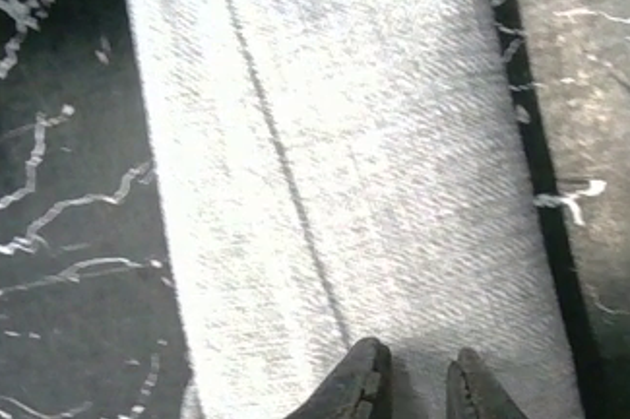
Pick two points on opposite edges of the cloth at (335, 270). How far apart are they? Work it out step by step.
Physical size ≈ 7.6 cm
Edges: (180, 306), (535, 226)
Size in the image = √((535 − 180)² + (306 − 226)²) = 364 px
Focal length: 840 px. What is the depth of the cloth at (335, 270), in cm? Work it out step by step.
Distance from the camera = focal length × physical size / size in the image = 840 × 7.6 / 364 = 17.5 cm
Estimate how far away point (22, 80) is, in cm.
22.4
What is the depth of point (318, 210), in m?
0.162
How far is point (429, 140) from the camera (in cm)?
15.6
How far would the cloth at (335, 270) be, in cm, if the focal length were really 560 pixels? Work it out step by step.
Distance from the camera = focal length × physical size / size in the image = 560 × 7.6 / 364 = 11.7 cm
